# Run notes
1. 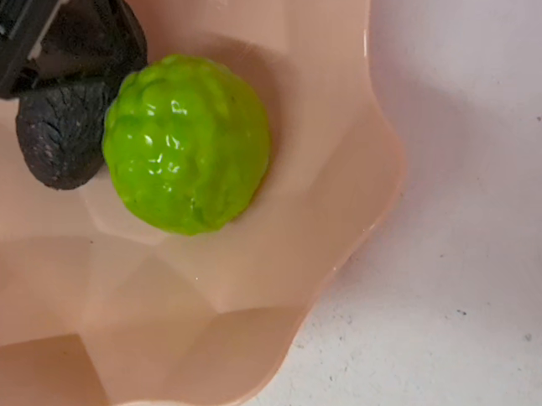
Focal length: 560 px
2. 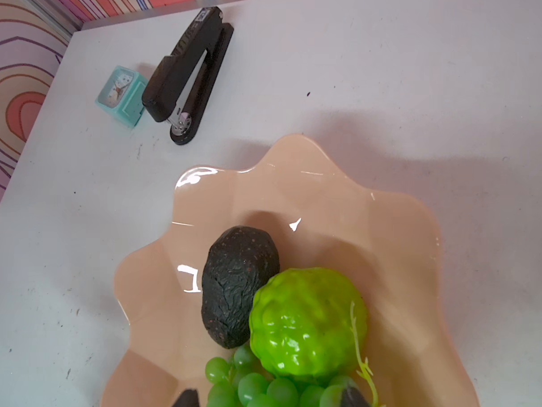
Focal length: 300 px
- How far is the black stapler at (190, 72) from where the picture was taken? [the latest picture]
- Its depth is about 33.8 cm.
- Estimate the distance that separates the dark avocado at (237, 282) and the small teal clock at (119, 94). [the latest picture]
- They're about 32.6 cm apart.
